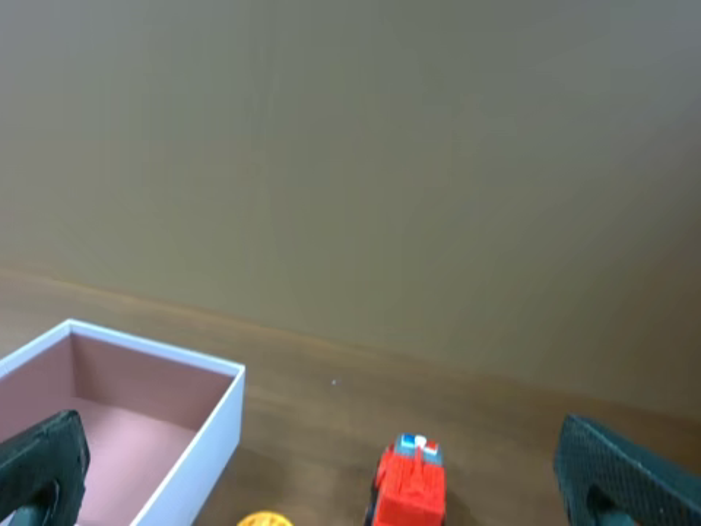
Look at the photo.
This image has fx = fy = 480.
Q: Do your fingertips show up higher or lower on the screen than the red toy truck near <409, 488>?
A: higher
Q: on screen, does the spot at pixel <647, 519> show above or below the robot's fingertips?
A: below
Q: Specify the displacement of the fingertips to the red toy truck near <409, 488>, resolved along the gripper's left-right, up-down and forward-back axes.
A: 2.4 in to the right / 9.1 in down / 7.1 in forward
